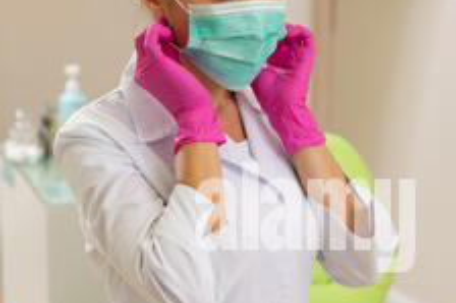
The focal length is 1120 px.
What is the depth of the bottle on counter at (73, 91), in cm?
268.8
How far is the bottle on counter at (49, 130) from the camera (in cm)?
288.9
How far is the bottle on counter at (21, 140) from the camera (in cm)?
286.5
